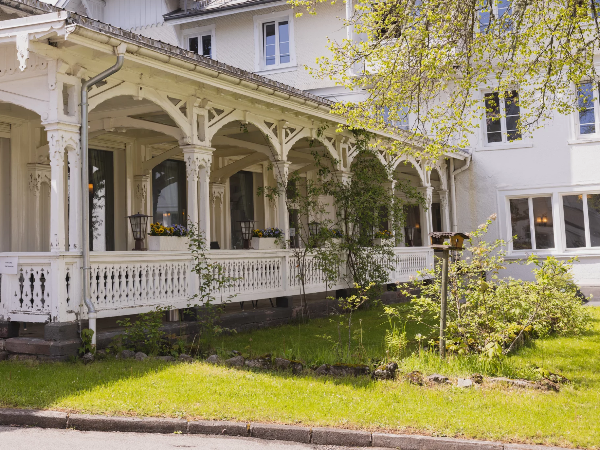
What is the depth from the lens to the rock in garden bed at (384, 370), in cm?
731.6
